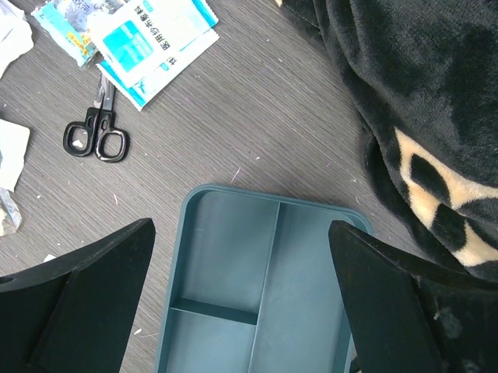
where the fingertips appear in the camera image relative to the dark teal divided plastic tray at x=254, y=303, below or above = above
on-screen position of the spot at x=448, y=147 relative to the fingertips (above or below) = above
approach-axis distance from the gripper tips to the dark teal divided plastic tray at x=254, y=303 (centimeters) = 1.5
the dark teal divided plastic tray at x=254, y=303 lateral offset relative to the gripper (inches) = right 0.4
